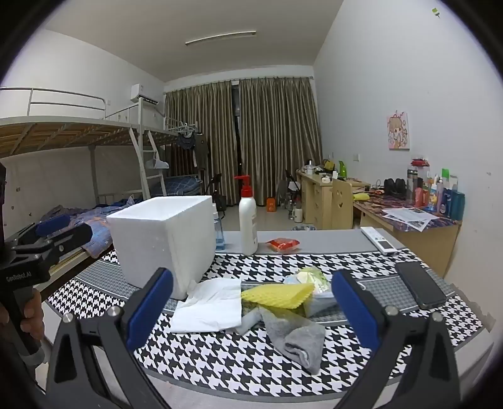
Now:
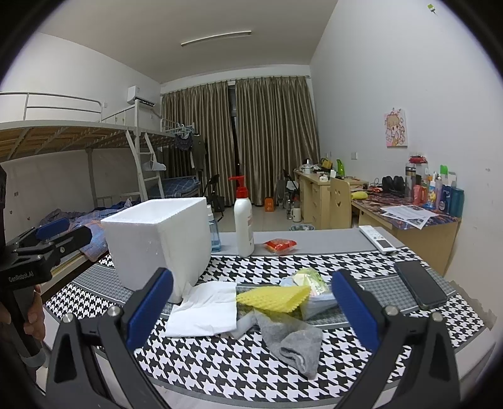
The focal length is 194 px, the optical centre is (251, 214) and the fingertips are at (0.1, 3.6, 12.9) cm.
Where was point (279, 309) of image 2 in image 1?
[284, 305]
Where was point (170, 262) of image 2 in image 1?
[176, 259]
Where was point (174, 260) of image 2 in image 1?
[179, 258]
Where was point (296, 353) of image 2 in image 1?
[300, 349]
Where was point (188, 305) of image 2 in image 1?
[193, 301]
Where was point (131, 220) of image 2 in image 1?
[138, 217]
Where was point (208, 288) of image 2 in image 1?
[213, 285]
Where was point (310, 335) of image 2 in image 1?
[314, 331]
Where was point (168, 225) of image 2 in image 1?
[174, 222]
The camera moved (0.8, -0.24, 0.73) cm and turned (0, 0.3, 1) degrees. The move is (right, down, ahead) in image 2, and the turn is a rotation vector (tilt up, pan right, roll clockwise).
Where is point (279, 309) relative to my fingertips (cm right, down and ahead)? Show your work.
Match in image 1: (284, 305)
Lens distortion: small
Corrected for the turn = (284, 305) rotated by (0, -0.3, -1) degrees = (285, 304)
Parallax in x = 285 - 279 = 6 px, too small to triangulate
Depth ≈ 22.6 cm
Right of the camera ≈ 3.6 cm
Down from the camera ≈ 12.2 cm
Offset = (right, down, depth) - fingertips = (3.6, 12.2, 22.6) - (0.1, 3.6, 12.9) = (3.5, 8.6, 9.7) cm
Between the fingers? no
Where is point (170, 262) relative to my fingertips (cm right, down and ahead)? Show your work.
Match in image 1: (176, 259)
Lens distortion: small
Corrected for the turn = (176, 259) rotated by (0, -0.3, -1) degrees = (176, 260)
Parallax in x = 176 - 170 = 6 px, too small to triangulate
Depth ≈ 28.7 cm
Right of the camera ≈ -13.2 cm
Down from the camera ≈ 7.8 cm
Offset = (right, down, depth) - fingertips = (-13.2, 7.8, 28.7) - (0.1, 3.6, 12.9) = (-13.3, 4.2, 15.8) cm
Between the fingers? no
